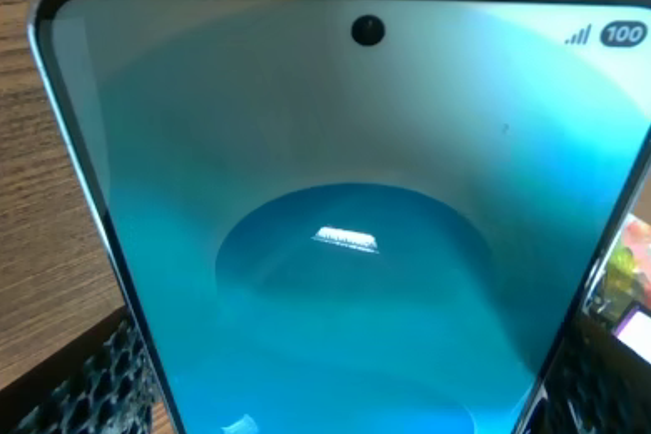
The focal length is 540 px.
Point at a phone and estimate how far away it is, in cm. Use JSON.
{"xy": [363, 124], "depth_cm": 6.2}
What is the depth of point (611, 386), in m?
0.068
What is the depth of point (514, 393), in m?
0.091
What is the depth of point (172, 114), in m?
0.061
